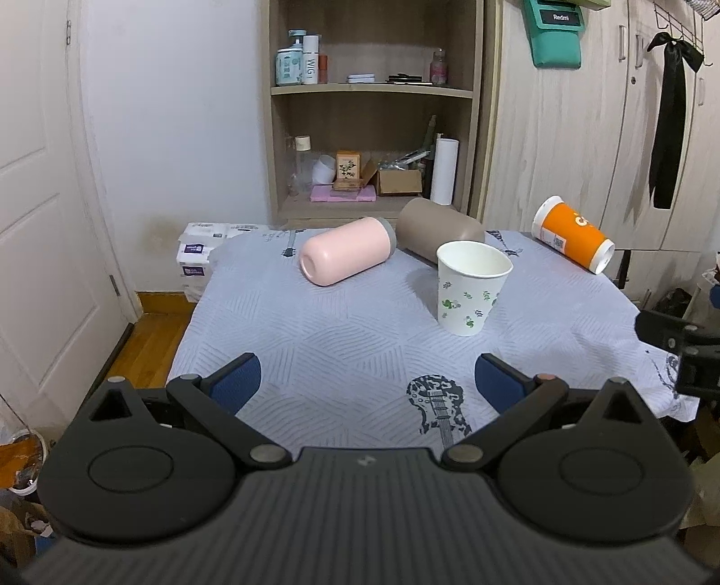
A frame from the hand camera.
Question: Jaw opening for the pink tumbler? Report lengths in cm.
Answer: 5.8

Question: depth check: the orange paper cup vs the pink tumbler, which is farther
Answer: orange paper cup

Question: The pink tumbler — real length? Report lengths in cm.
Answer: 12.4

